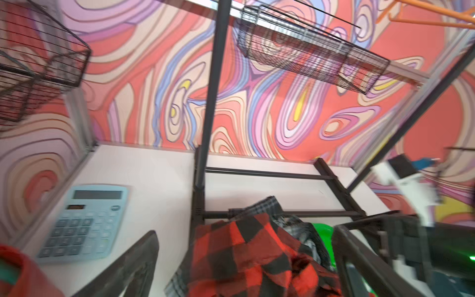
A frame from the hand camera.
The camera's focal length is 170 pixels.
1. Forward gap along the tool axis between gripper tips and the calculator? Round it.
approx. 16 cm
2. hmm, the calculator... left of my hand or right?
left
